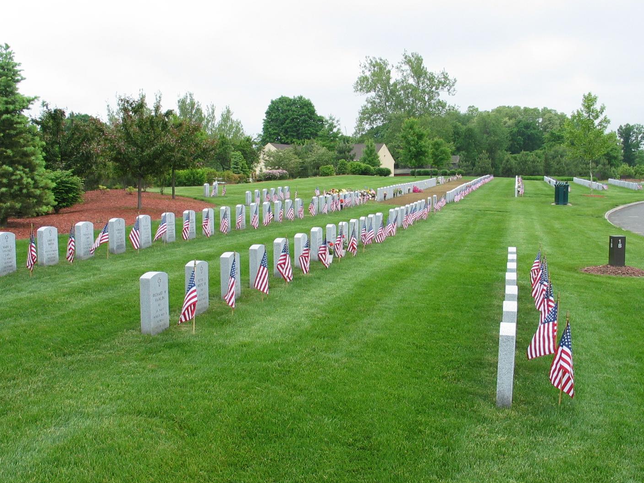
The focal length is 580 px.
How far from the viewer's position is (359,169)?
2773 inches

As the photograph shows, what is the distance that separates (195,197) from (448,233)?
16506 mm

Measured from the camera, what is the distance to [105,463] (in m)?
4.98

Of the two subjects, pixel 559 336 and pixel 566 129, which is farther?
pixel 566 129

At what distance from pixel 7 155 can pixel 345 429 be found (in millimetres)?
16876

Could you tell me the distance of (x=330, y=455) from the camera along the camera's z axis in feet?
16.9

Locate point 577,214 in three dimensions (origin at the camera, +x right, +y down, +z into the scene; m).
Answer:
(15.07, -1.61, 34.24)

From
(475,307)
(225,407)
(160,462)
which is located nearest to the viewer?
(160,462)

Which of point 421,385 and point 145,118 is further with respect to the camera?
point 145,118

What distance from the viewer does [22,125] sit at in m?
18.5

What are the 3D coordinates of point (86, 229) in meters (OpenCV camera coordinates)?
(-5.89, -0.30, 14.68)

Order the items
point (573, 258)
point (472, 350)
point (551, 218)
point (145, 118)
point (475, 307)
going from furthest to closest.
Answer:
point (551, 218), point (145, 118), point (573, 258), point (475, 307), point (472, 350)

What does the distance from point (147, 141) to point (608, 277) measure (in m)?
17.1

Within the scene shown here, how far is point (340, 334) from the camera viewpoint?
888 centimetres

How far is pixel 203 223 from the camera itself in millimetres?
19814

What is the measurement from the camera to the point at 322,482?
4.75 metres

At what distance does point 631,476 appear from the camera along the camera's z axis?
492 centimetres

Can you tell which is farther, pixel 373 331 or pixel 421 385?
pixel 373 331

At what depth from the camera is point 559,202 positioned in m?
39.9

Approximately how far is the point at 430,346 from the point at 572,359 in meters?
1.90

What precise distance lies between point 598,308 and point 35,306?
1006cm

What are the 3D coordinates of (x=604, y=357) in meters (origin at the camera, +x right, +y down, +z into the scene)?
(3.95, 1.62, 8.08)

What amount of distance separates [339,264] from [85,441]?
33.2 feet
